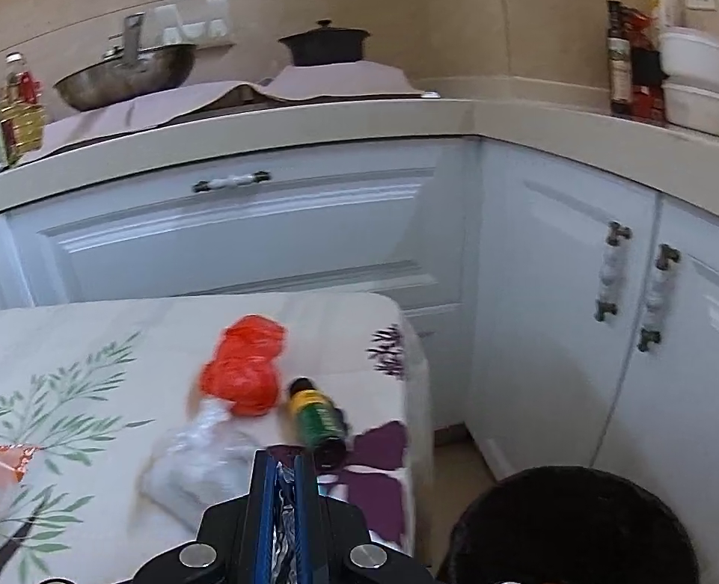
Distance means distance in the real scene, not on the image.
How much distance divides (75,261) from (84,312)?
265 millimetres

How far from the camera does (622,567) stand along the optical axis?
396mm

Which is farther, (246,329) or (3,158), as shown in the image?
(3,158)

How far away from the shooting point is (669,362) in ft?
1.342

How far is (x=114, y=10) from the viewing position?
3.045 ft

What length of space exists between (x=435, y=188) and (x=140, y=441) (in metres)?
0.631

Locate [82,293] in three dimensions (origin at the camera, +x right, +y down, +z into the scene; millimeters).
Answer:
(-461, -9, 678)

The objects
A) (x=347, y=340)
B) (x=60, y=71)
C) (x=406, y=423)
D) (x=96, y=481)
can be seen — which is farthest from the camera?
(x=60, y=71)

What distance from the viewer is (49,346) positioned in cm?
38.7

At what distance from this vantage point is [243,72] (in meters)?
1.087

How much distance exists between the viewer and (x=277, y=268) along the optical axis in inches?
29.45

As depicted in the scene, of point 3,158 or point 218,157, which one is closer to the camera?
point 218,157

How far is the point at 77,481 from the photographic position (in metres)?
0.227

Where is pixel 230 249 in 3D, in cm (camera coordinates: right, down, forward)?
(-20.2, -7.0, 71.5)

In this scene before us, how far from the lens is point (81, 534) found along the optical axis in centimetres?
19.1

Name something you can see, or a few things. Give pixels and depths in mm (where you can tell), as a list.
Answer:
- green bottle (314, 420): 249 mm
- crumpled orange bag (247, 368): 272 mm
- black bin (576, 558): 444 mm
- clear plastic bag (198, 461)

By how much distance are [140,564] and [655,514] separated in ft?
1.602
